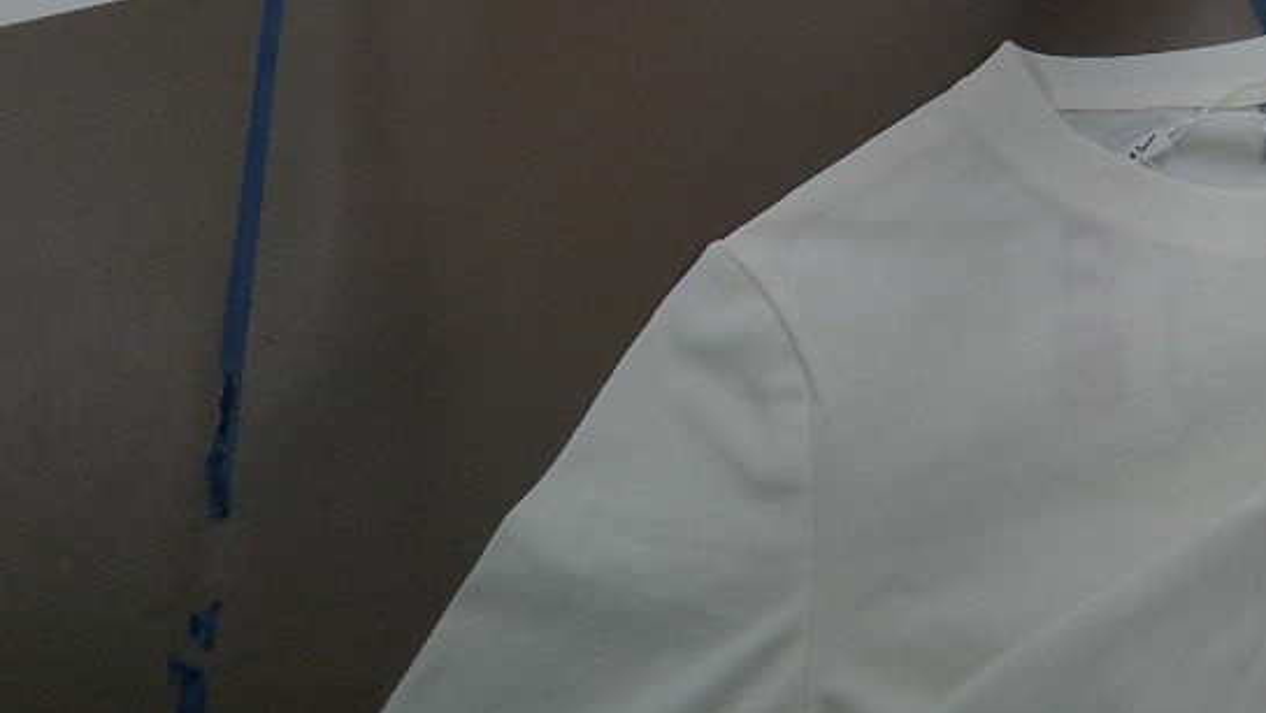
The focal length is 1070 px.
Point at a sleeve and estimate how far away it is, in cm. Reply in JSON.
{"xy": [612, 665], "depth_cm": 32.2}
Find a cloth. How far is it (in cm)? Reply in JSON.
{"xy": [1030, 477], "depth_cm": 32.9}
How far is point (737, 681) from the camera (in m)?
0.314
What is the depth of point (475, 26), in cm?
45.5
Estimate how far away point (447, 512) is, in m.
0.355
